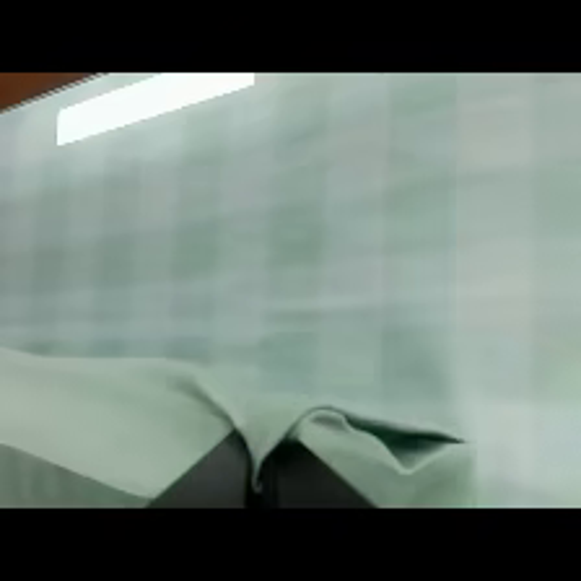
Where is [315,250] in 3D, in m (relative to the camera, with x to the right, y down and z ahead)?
(0.040, -0.046, 0.377)

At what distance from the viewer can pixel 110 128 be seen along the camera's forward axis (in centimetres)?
48.8

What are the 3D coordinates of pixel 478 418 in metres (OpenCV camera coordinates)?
(0.118, 0.050, 0.311)

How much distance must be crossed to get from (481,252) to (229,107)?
0.686 feet

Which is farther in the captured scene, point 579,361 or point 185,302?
point 185,302

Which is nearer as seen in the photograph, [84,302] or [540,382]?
[540,382]

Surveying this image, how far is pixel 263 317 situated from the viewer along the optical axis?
1.284 ft

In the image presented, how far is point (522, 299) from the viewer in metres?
0.309

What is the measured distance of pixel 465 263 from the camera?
327 mm

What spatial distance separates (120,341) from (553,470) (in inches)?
11.94

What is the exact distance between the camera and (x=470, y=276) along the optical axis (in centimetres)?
32.5

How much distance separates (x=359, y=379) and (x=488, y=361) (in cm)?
7.3

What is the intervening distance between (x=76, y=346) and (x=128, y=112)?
7.59 inches

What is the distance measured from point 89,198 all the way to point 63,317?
101 mm

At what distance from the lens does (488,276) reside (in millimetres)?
320

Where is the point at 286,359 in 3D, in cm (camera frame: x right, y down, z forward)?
(2.2, 2.3, 37.8)

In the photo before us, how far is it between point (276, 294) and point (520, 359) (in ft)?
0.499

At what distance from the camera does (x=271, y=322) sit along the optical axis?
0.388 metres

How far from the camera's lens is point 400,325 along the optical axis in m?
0.342

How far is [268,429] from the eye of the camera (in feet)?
0.607
